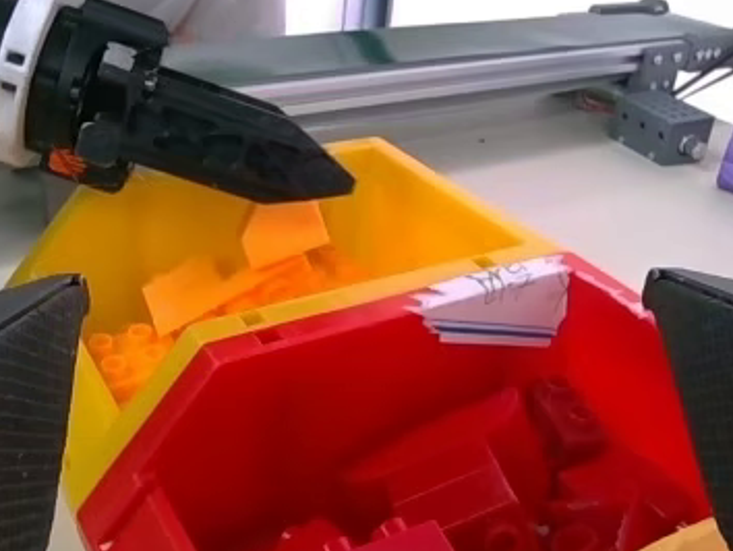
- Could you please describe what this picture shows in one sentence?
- A yellow bin holding orange blocks and a red bin holding red blocks sit side by side on a pale surface, with black gripper fingers around them and a conveyor belt in the background.
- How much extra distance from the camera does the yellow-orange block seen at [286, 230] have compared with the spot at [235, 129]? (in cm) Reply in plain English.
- That's about 4.2cm.
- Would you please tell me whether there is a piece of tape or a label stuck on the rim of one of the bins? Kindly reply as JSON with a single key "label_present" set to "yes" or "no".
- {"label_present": "yes"}
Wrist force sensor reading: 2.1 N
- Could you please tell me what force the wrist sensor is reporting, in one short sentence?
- The wrist force sensor is reporting 2.1 N.
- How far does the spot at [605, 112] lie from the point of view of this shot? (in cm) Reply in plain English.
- 70.8cm.
